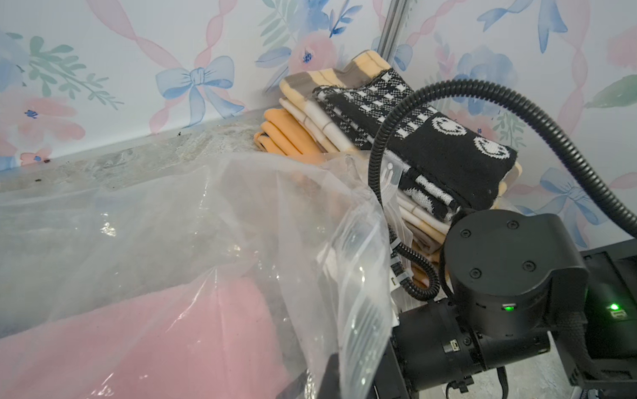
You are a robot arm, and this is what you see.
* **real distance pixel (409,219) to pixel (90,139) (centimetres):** 54
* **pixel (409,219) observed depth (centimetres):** 42
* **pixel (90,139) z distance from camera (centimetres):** 52
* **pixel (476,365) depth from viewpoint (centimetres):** 20
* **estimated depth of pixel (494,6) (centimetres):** 57
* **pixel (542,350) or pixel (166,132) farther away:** pixel (166,132)
